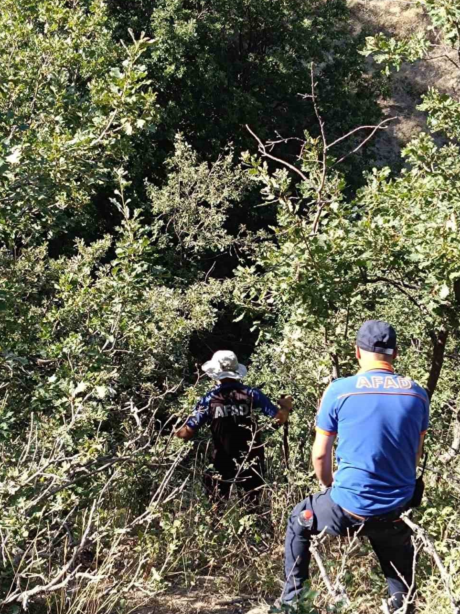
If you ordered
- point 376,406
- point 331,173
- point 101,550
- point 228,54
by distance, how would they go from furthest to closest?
point 228,54 → point 331,173 → point 101,550 → point 376,406

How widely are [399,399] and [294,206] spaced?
1529 mm

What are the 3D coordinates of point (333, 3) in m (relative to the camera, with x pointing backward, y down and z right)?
(-15.70, -6.73, 2.30)

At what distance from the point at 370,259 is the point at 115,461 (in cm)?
169

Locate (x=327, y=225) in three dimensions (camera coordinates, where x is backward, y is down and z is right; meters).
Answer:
(-3.85, -0.44, 0.54)

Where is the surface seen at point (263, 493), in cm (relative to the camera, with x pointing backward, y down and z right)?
(-444, 120, 21)

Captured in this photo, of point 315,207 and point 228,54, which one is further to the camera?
point 228,54

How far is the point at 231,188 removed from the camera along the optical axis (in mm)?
11486

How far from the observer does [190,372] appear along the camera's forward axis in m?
8.39

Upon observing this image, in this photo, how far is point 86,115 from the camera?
13.7 feet

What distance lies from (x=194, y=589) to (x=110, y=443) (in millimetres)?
1429

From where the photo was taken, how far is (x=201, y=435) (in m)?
5.57

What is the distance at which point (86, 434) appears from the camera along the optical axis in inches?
150

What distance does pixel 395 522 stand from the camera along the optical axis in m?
3.11

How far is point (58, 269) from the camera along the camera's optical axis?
6.50 metres

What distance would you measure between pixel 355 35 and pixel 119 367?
1832cm

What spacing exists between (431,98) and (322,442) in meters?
2.42

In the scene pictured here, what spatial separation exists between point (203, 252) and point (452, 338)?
6348 mm

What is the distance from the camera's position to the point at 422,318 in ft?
15.4

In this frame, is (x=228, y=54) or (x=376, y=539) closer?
(x=376, y=539)

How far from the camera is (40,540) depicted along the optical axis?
11.0 feet

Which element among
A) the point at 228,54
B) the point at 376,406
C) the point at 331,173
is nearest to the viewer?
the point at 376,406

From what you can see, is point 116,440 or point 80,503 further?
point 116,440
